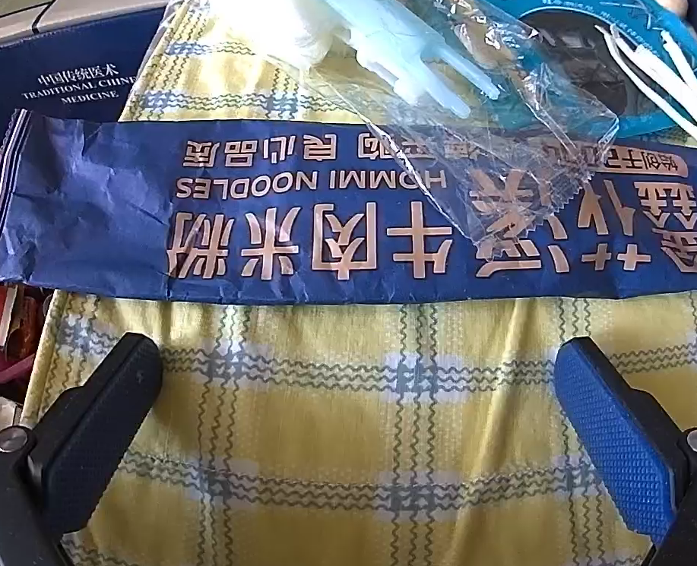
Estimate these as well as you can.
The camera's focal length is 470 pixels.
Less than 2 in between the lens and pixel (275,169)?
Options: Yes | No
No
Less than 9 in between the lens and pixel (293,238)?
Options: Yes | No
Yes
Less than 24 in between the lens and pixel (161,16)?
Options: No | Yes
Yes
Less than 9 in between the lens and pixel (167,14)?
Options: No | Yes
Yes
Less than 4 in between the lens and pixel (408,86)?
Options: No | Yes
No
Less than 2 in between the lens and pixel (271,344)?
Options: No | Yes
No
